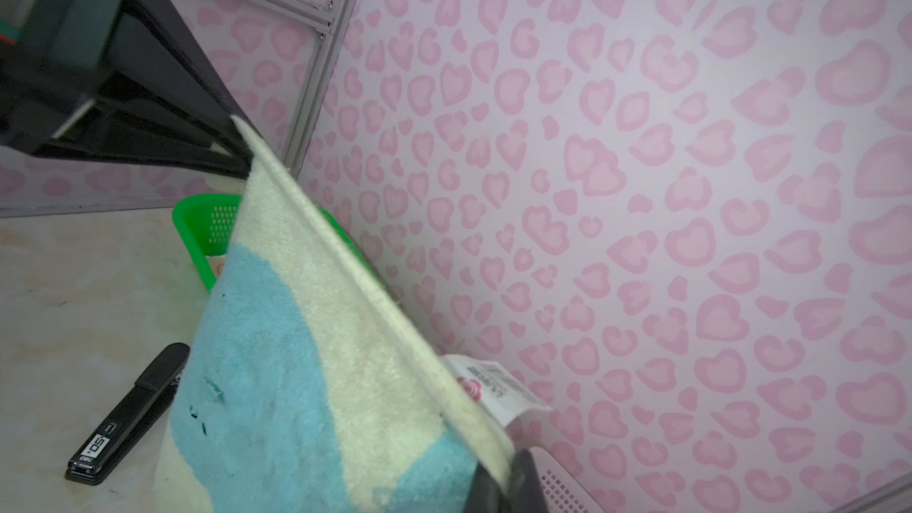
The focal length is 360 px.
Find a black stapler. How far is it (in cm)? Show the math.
Location: (129, 413)
Edges: (117, 404), (148, 430)
Size in the image = sqrt((148 - 117)**2 + (430 - 404)**2) = 40 px
Actual size ~ 4.9 cm
Depth = focal length * actual size / size in the image = 360 * 4.9 / 40 = 44.1 cm
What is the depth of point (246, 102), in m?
0.74
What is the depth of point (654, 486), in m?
0.65
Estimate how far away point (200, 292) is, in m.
0.61
